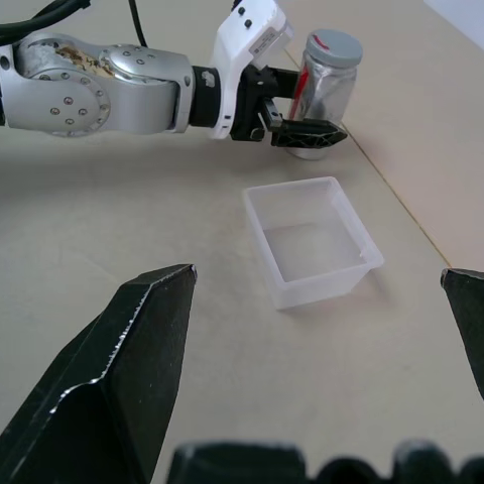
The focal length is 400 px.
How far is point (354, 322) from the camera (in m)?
0.297
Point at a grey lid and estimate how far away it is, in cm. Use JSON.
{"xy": [338, 49], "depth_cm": 33.5}
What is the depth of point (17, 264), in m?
0.267
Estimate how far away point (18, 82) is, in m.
0.250
